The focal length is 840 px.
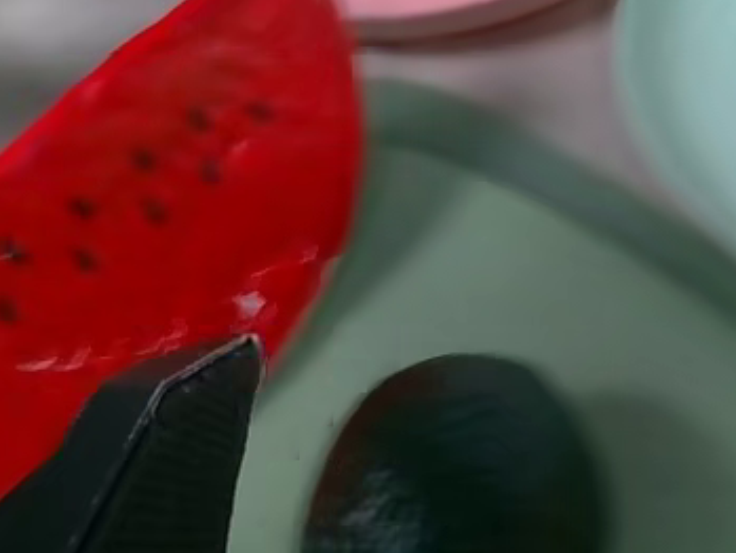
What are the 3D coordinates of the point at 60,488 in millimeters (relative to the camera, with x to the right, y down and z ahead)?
(-24, 16, 66)

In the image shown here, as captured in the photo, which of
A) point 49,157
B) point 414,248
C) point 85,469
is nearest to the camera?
point 85,469

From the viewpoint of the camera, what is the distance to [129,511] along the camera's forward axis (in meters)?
0.07

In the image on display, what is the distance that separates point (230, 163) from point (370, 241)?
5.1 cm

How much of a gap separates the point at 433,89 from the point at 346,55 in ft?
0.16

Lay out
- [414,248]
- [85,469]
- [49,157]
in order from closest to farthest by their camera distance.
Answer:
[85,469]
[49,157]
[414,248]

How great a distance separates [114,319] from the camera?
0.20m

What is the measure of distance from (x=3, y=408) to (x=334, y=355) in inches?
3.18

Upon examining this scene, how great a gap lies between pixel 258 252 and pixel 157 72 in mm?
49

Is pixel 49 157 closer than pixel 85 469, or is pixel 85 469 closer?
pixel 85 469

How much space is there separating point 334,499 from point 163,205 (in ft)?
0.28

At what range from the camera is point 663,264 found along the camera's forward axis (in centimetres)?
20.8

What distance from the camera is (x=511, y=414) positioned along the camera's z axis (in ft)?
0.50

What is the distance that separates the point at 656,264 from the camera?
209mm

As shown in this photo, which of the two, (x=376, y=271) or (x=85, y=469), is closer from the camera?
(x=85, y=469)

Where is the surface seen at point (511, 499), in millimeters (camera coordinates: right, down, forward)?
(25, 39, 144)

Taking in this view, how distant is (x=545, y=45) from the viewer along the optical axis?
0.26 metres

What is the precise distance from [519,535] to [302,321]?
0.10 meters

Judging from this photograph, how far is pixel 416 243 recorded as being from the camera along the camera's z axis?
237mm

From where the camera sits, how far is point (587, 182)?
22.9 cm

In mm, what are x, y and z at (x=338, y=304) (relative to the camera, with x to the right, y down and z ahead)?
(-8, 8, 236)

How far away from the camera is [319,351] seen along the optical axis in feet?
0.76
